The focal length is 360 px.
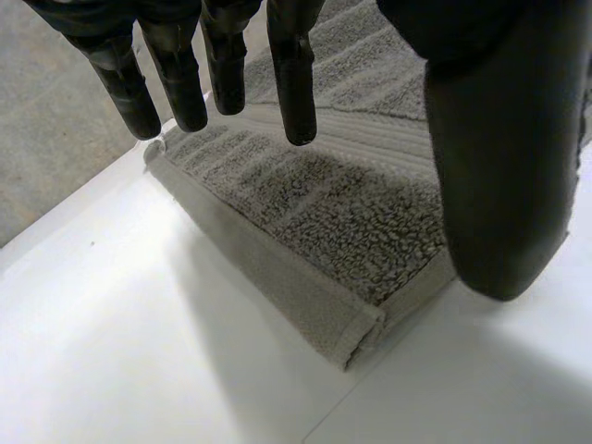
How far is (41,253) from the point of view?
37.8 cm

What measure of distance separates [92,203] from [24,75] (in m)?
0.204

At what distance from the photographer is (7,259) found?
44.0 centimetres

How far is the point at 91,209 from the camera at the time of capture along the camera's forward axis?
1.335 ft

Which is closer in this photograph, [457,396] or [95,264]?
[457,396]

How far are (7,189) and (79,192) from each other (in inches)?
3.50

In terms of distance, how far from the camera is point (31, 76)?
46.5 centimetres

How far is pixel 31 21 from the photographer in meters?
0.449

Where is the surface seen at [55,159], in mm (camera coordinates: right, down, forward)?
(-339, -92, 505)

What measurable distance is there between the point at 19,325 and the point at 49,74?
0.355 metres

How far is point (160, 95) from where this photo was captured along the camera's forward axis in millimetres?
543

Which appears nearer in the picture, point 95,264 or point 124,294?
point 124,294

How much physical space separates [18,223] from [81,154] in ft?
0.428

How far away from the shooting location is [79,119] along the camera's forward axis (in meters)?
0.504

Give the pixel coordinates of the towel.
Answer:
(351, 213)

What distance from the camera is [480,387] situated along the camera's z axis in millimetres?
102

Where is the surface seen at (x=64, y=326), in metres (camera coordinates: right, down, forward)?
(-0.156, 0.068, 0.242)

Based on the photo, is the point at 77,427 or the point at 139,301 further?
the point at 139,301
